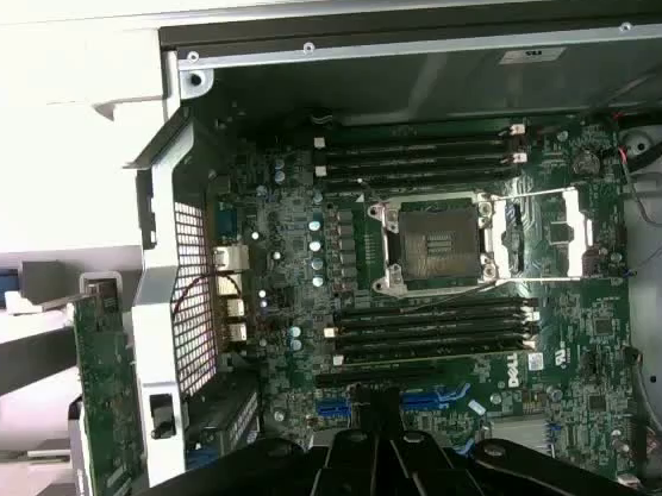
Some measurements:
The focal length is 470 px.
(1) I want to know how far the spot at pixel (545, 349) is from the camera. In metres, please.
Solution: 0.347 metres
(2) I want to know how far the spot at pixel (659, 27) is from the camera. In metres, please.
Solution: 0.203 metres
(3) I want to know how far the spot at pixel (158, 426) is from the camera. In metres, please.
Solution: 0.205 metres
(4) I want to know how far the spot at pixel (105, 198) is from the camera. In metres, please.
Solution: 0.380 metres
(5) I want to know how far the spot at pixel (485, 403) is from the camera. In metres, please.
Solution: 0.348 metres
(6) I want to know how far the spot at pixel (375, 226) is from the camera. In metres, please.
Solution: 0.352 metres
